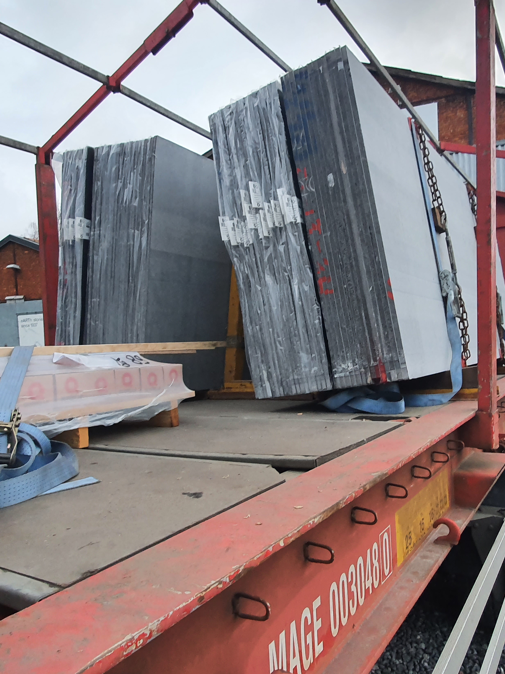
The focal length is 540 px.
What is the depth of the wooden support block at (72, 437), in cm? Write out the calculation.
Opposite edges: (52, 437), (88, 436)
Real span: about 12.4 cm
Apparent span = sqrt((88 - 52)^2 + (437 - 436)^2) = 36 px
Distance from the camera = focal length * real span / apparent span = 540 * 12.4 / 36 = 186.0 cm
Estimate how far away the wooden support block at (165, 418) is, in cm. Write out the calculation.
Opposite edges: (148, 420), (179, 417)
Real span: about 13.0 cm
Apparent span = sqrt((179 - 148)^2 + (420 - 417)^2) = 31 px
Distance from the camera = focal length * real span / apparent span = 540 * 13.0 / 31 = 226.5 cm
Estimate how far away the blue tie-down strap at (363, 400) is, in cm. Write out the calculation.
Opposite edges: (322, 402), (405, 402)
Real span: about 38.2 cm
Apparent span = 405 - 322 = 83 px
Distance from the camera = focal length * real span / apparent span = 540 * 38.2 / 83 = 248.5 cm
